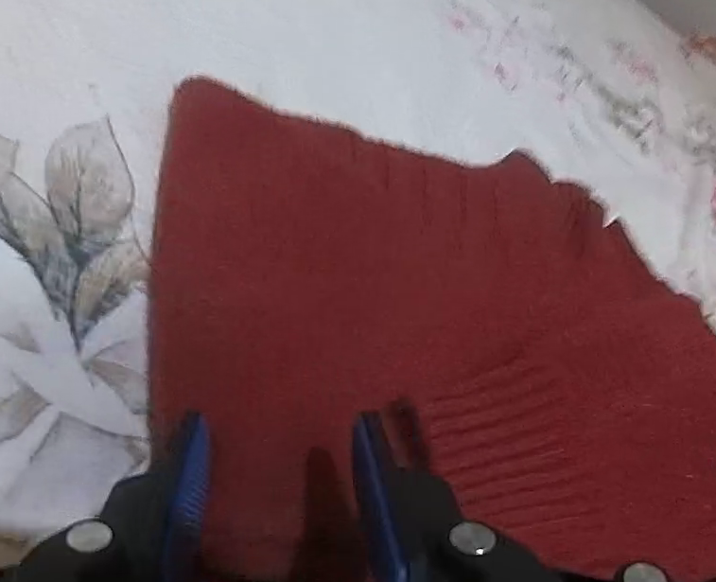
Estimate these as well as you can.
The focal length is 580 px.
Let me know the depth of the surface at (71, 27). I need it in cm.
Roughly 21.5 cm.

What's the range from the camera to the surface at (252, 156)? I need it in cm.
About 21.5 cm.

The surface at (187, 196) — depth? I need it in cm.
Its depth is about 18.8 cm.

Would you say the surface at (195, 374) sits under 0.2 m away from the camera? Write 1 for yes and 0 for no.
1

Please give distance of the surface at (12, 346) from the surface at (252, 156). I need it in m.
Around 0.118 m, point to point.

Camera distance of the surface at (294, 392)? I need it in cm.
Approximately 17.0 cm.

